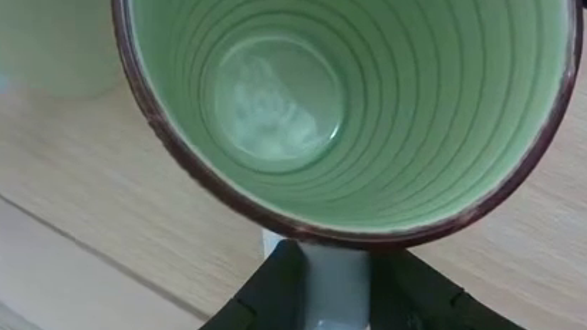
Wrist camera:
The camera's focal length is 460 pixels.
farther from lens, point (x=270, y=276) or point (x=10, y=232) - point (x=10, y=232)
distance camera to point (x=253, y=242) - 231 millimetres
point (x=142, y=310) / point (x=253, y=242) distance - 64 millimetres
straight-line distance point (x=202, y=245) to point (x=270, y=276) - 155 millimetres
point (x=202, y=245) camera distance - 231 millimetres
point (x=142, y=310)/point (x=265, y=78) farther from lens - point (x=142, y=310)
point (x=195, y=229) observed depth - 233 millimetres
